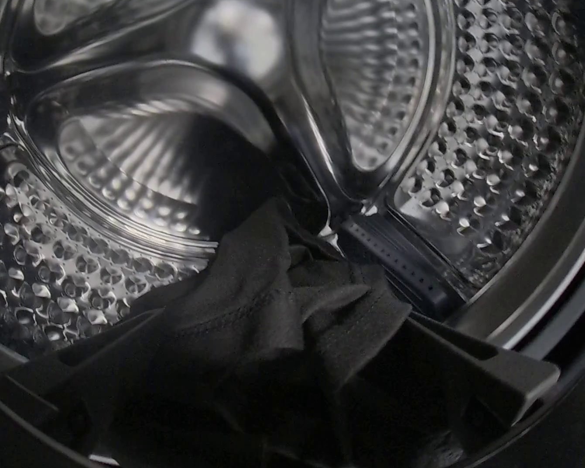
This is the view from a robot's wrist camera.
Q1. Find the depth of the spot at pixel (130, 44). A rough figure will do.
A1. The camera is separated from the spot at pixel (130, 44) by 116 mm.

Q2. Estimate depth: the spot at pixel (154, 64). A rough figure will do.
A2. Along the camera's viewing axis, the spot at pixel (154, 64) is 133 mm out.

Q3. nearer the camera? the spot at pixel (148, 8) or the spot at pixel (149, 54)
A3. Of the spot at pixel (148, 8) and the spot at pixel (149, 54), the camera is closer to the spot at pixel (148, 8).

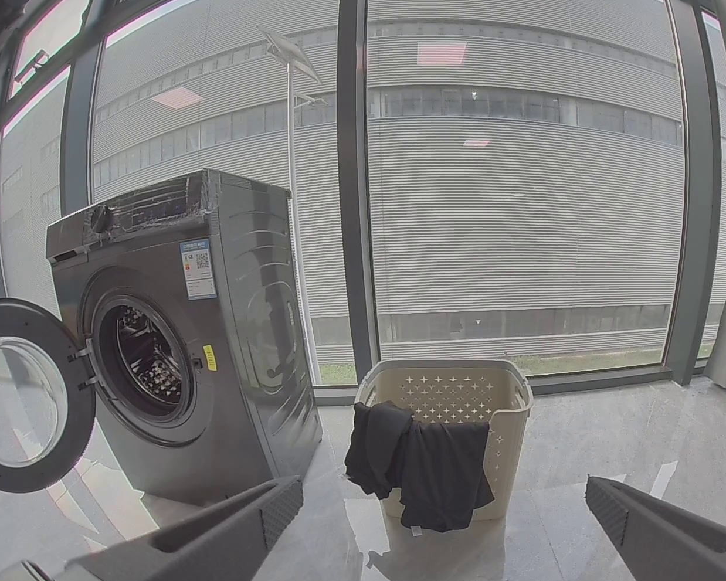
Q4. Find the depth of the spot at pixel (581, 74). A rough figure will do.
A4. The camera is separated from the spot at pixel (581, 74) by 882 mm.

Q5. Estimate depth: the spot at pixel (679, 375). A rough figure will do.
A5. Along the camera's viewing axis, the spot at pixel (679, 375) is 904 mm out.

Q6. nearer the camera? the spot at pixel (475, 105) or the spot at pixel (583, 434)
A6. Of the spot at pixel (475, 105) and the spot at pixel (583, 434), the camera is closer to the spot at pixel (583, 434).

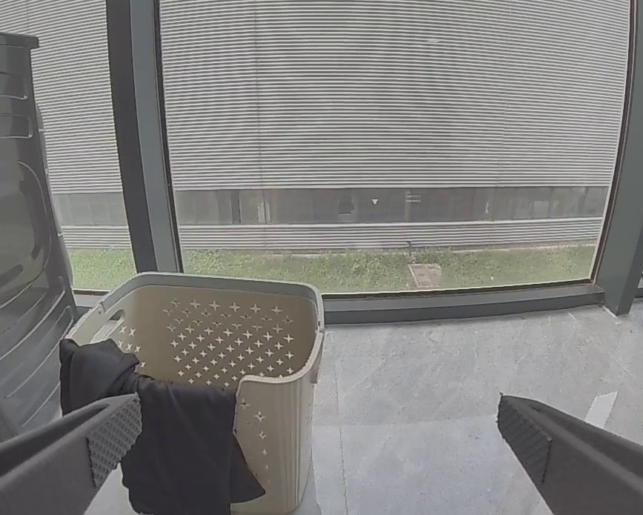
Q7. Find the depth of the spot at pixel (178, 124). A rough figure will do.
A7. The camera is separated from the spot at pixel (178, 124) by 968 mm.

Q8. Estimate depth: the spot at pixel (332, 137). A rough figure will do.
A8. Along the camera's viewing axis, the spot at pixel (332, 137) is 1005 mm out.

